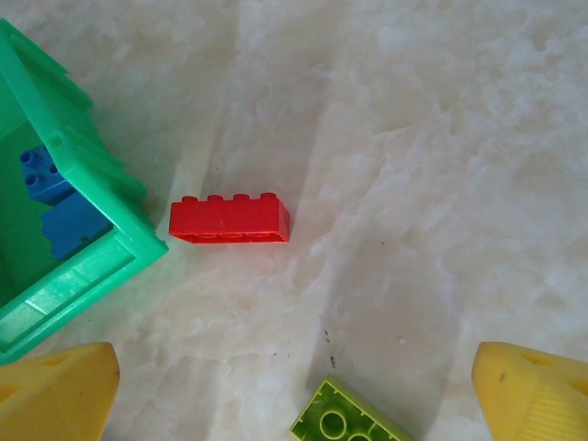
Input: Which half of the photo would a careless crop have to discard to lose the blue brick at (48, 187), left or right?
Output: left
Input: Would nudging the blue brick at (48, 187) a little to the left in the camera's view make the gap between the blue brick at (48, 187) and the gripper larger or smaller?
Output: larger
